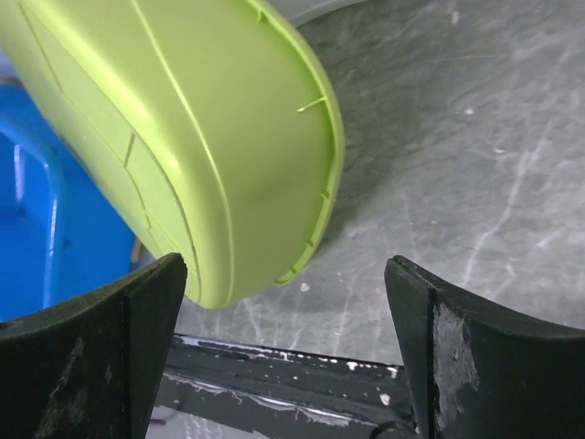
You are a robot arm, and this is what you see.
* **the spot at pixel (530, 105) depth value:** 242 millimetres
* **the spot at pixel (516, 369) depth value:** 64 millimetres
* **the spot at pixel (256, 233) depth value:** 204 millimetres
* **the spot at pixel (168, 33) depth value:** 159 millimetres
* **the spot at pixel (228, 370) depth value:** 448 millimetres
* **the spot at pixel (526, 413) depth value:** 66 millimetres
